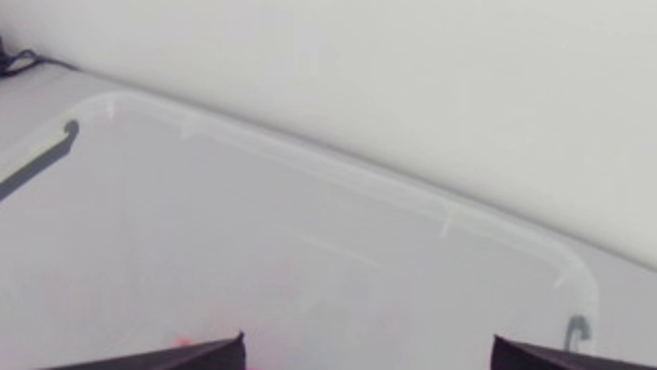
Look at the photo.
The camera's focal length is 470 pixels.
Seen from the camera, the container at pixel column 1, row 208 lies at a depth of 20.4 cm.
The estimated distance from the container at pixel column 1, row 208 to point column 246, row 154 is 13.8 cm.
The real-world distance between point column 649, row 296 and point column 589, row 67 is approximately 25.1 cm.
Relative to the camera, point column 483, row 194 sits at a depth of 51.6 cm.
